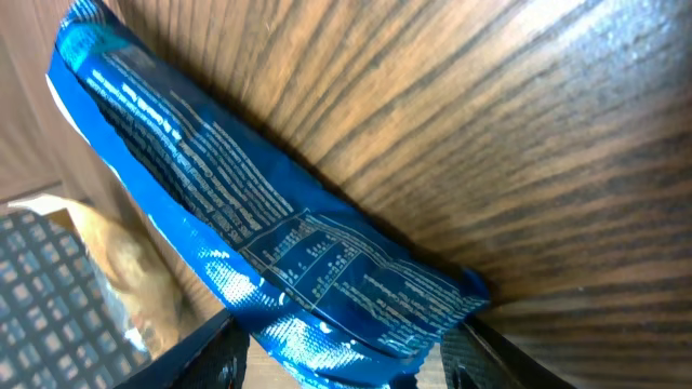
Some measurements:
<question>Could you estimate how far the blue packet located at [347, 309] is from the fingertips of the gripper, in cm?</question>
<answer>1.4 cm</answer>
